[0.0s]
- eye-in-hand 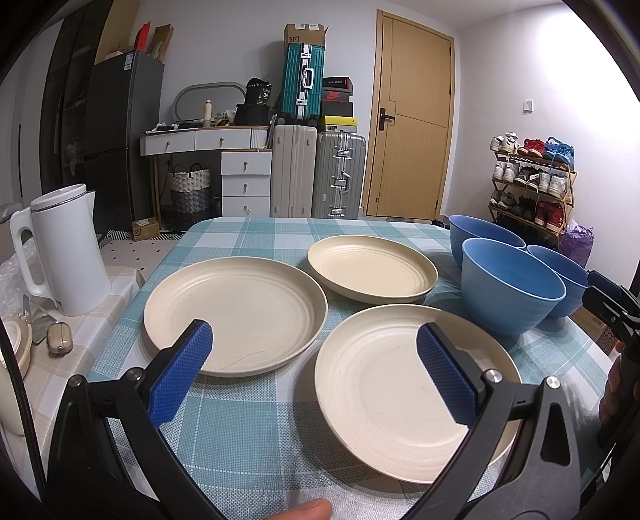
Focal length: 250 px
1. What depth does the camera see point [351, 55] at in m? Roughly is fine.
2.1
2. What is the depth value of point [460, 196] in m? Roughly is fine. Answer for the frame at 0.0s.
2.7
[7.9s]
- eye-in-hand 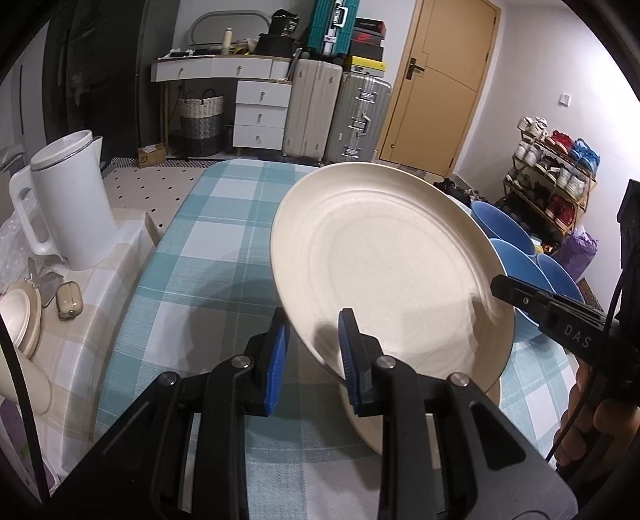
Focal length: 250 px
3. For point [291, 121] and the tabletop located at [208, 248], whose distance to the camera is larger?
point [291, 121]
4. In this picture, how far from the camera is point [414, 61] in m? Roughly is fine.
1.9
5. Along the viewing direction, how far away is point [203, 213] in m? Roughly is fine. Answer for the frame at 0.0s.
2.1
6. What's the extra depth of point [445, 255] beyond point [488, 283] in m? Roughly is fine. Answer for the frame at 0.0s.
0.3
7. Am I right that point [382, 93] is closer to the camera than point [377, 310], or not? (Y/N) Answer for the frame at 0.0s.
N
